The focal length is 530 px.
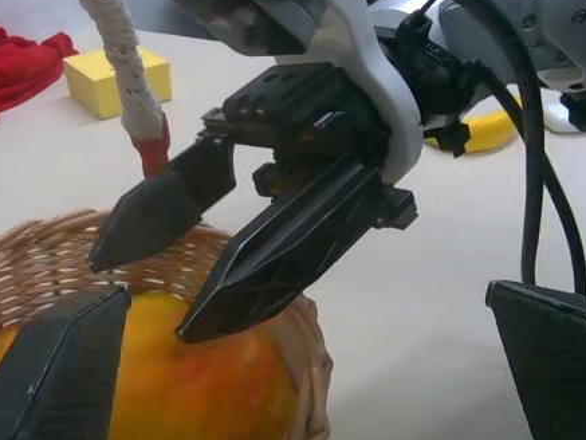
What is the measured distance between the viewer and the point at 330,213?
0.494 feet

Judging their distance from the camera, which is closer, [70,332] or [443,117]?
[70,332]

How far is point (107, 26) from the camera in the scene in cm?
18.1

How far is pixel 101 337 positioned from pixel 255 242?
2.62 inches

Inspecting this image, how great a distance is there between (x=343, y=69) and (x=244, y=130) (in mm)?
41

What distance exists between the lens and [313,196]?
0.157 m

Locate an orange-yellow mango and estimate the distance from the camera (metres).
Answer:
[189,396], 0.186 metres

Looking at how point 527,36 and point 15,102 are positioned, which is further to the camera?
point 15,102

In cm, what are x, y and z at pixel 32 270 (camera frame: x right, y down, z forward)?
(-13.7, 2.6, 26.8)

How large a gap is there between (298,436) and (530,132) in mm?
128

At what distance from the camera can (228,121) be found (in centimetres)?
19.9

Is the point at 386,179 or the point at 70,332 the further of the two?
the point at 386,179

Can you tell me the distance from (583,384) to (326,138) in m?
0.110

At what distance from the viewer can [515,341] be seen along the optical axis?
0.312 feet

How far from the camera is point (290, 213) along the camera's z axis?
0.152 meters

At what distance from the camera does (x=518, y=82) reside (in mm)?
180

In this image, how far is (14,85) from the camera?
2.160ft

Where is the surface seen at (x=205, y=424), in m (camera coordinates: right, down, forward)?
(-0.032, 0.074, 0.186)
